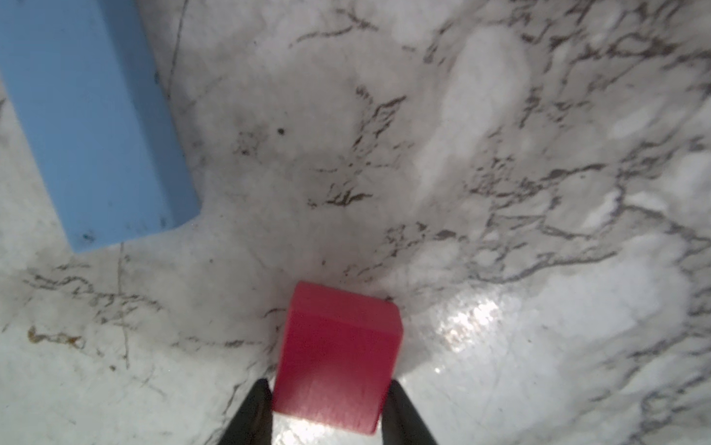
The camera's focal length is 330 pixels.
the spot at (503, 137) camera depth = 8.6 cm
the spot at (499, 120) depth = 8.5 cm
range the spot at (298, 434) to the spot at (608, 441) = 9.7 cm
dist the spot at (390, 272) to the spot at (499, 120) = 4.7 cm
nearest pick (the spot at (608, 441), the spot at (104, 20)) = the spot at (104, 20)
